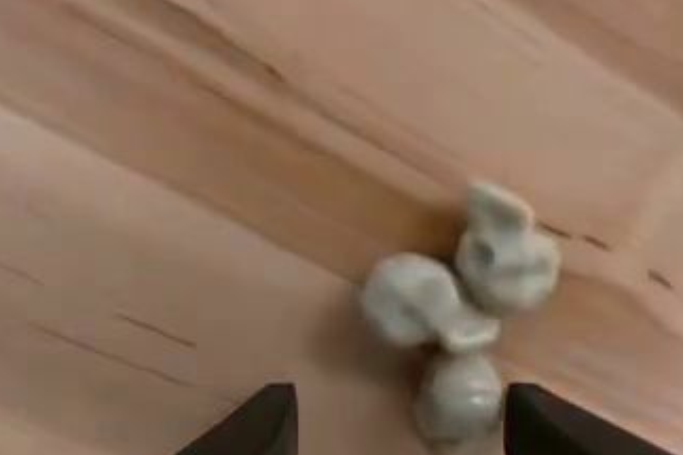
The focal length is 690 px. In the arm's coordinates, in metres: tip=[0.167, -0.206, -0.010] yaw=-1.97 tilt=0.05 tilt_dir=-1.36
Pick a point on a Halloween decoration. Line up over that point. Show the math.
Halloween decoration: at (451, 316)
Spot straight below the gripper: (412, 410)
Gap right in the picture ≈ 0.005 m
Gap up in the picture ≈ 0.017 m
Picture right, in the arm's axes = (cos(yaw), sin(yaw)) = (cos(-1.97), sin(-1.97)) = (-0.389, -0.921)
Picture up, in the arm's axes = (-sin(yaw), cos(yaw)) = (0.921, -0.389)
Move = gap right · picture right + gap up · picture up = 0.005 · (-0.389, -0.921) + 0.017 · (0.921, -0.389) = (0.014, -0.011) m
Target = tip + move = (0.167, -0.206) + (0.014, -0.011) = (0.181, -0.217) m
Distance to move = √(0.014² + (-0.011)²) = 0.018 m
Lined up to begin with (within 0.02 m)? 0.018 < 0.02, so yes
